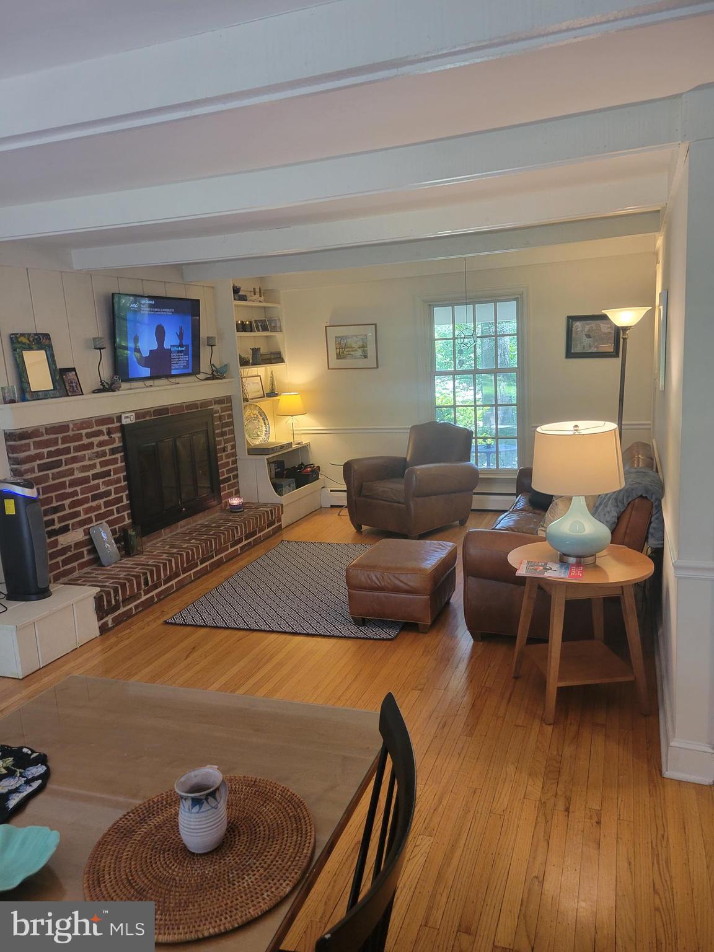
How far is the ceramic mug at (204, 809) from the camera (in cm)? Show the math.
Endpoints: (199, 767), (207, 853)
True size ≈ 14.5 cm
Size in pixels = √((207 − 199)² + (853 − 767)²) = 86 px
Focal length ≈ 710 px
Distance = focal length × true size / size in pixels = 710 × 14.5 / 86 = 119.7 cm
